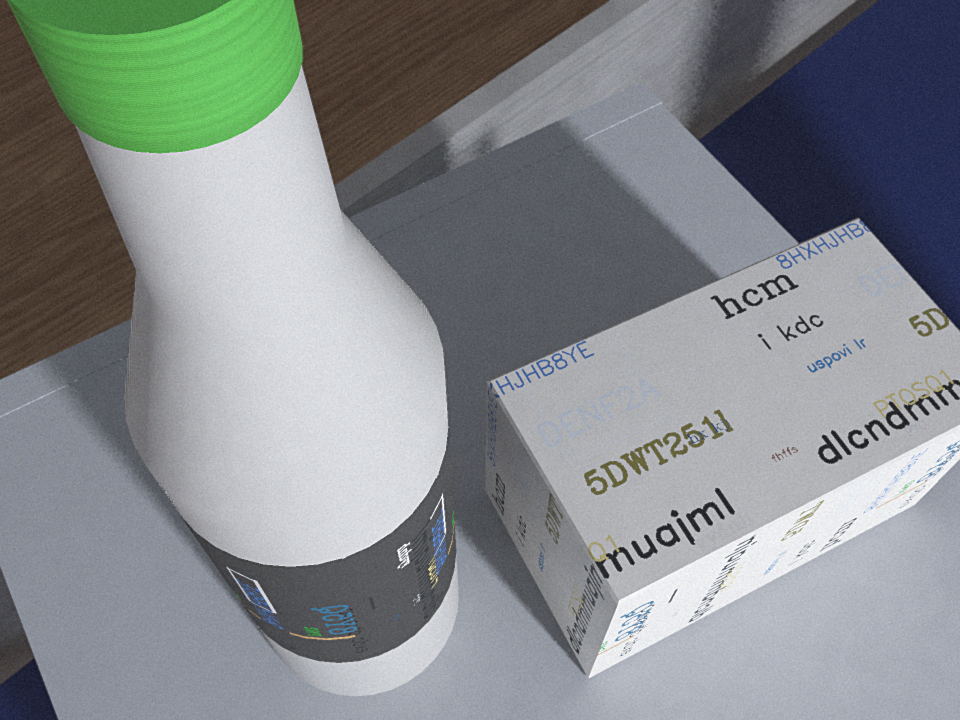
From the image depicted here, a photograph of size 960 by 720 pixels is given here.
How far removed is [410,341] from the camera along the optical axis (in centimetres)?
17.2

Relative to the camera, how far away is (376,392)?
0.537ft

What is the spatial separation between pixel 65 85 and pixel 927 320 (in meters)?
0.233

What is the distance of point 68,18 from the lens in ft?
0.325

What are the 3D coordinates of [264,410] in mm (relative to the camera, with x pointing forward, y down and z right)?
(154, 8, -34)

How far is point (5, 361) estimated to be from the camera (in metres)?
1.821

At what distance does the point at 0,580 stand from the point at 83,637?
394 millimetres

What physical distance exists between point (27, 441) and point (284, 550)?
189mm

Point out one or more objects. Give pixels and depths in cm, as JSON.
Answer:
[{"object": "box", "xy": [722, 439], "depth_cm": 25.0}]

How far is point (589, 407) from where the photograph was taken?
0.834ft

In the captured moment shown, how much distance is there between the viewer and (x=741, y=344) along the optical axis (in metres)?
0.264

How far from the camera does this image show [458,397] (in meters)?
0.340

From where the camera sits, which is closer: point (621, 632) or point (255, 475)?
point (255, 475)

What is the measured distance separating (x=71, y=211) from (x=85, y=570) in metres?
1.874

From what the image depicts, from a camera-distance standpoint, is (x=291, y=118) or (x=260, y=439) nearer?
(x=291, y=118)

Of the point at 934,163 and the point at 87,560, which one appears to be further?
the point at 934,163

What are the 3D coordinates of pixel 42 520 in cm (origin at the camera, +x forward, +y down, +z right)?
(31.7, 5.2, -14.1)

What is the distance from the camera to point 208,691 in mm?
289
